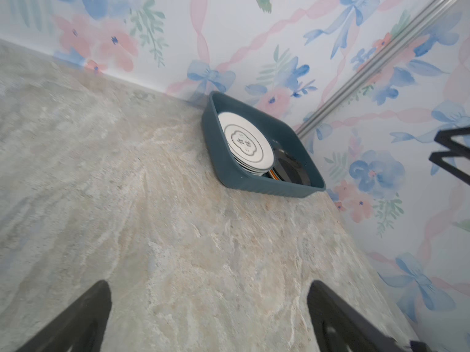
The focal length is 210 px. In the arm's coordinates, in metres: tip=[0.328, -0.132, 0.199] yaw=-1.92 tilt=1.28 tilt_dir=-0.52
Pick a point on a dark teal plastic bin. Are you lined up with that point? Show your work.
Dark teal plastic bin: pixel (235, 177)
Where the gripper would land if it went straight down: (115, 346)
Error right in the picture ≈ 0.143 m
Error up in the picture ≈ 0.247 m
Picture right, in the arm's axes = (cos(yaw), sin(yaw)) = (cos(-1.92), sin(-1.92)) = (-0.342, -0.940)
Picture up, in the arm's axes = (-sin(yaw), cos(yaw)) = (0.940, -0.342)
Move = error right × picture right + error up × picture up = 0.143 × (-0.342, -0.940) + 0.247 × (0.940, -0.342) = (0.183, -0.219) m
Target = tip + move = (0.328, -0.132) + (0.183, -0.219) = (0.511, -0.351) m
Length of the move = √(0.183² + (-0.219)²) = 0.285 m
Lined up (within 0.02 m)? 0.285 ≥ 0.02, so no
